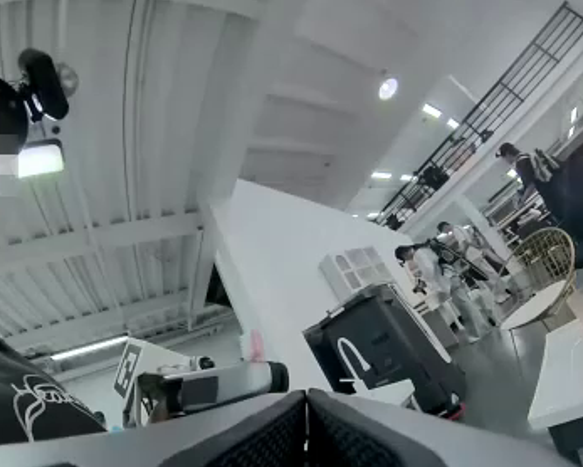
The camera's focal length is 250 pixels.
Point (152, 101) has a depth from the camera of 148 cm.
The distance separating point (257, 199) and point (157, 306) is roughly 208 cm.
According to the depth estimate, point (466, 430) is 5 cm from the camera.
